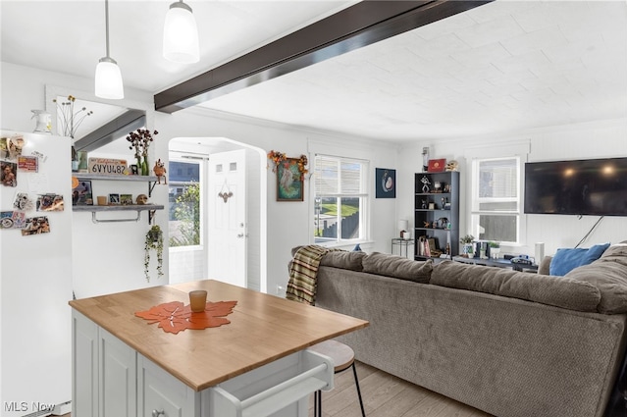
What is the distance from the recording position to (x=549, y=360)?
205cm

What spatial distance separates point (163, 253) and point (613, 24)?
3.93 m

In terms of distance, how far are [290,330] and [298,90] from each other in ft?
8.43

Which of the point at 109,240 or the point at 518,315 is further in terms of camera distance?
the point at 109,240

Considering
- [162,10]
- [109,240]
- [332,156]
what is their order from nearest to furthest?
[162,10] → [109,240] → [332,156]

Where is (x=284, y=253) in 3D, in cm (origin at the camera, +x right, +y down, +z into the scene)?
(-39, 60, 507)

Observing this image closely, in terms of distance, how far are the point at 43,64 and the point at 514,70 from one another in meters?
3.65

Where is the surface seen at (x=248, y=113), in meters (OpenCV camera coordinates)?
(-0.75, -1.11, 4.44)

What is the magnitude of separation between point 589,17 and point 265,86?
2.38 meters

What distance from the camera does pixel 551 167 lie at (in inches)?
198

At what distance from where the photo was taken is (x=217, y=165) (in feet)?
17.4

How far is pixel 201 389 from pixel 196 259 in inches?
191

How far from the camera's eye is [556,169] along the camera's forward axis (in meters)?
4.99

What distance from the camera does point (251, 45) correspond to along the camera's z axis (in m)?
2.53

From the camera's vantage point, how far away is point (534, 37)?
2441 millimetres

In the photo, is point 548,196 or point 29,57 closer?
point 29,57

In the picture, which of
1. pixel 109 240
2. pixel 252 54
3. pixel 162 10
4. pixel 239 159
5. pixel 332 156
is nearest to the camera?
pixel 162 10

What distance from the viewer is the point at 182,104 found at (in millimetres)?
3405

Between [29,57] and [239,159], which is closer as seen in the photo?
[29,57]

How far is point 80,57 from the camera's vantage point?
2775 mm

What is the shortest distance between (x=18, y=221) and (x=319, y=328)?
78.6 inches

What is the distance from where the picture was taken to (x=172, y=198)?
559cm

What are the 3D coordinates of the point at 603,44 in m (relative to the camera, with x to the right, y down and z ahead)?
(1.95, -1.10, 2.55)
